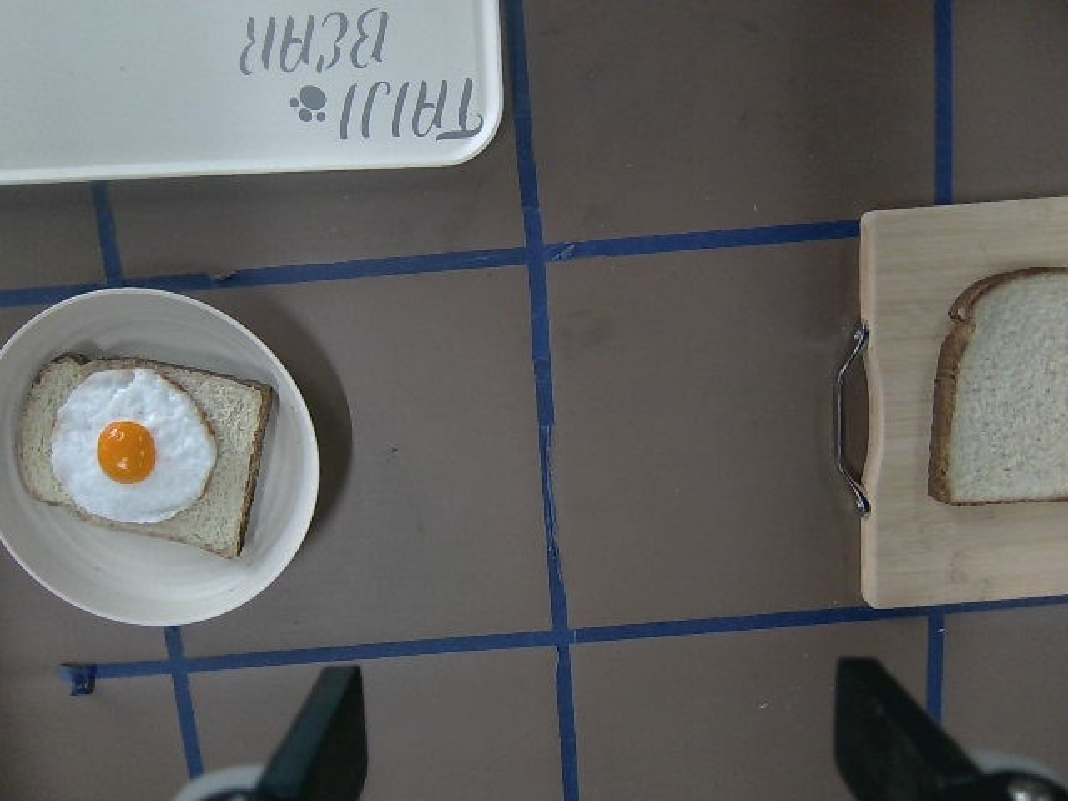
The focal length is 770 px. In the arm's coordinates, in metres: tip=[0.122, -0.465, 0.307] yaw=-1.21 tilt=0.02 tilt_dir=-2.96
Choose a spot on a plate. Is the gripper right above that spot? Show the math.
Plate: pixel (124, 576)
Where the gripper would land: (560, 439)
Offset right in the picture ≈ -0.267 m
Offset up in the picture ≈ -0.079 m
Picture right, in the arm's axes = (cos(yaw), sin(yaw)) = (cos(-1.21), sin(-1.21)) = (0.353, -0.936)
Picture up, in the arm's axes = (-sin(yaw), cos(yaw)) = (0.936, 0.353)
Move = offset right · picture right + offset up · picture up = -0.267 · (0.353, -0.936) + (-0.079) · (0.936, 0.353) = (-0.168, 0.222) m
Target = tip + move = (0.122, -0.465) + (-0.168, 0.222) = (-0.046, -0.243) m
Length of the move = √((-0.168)² + 0.222²) = 0.278 m
Lined up (within 0.02 m)? 0.278 ≥ 0.02, so no
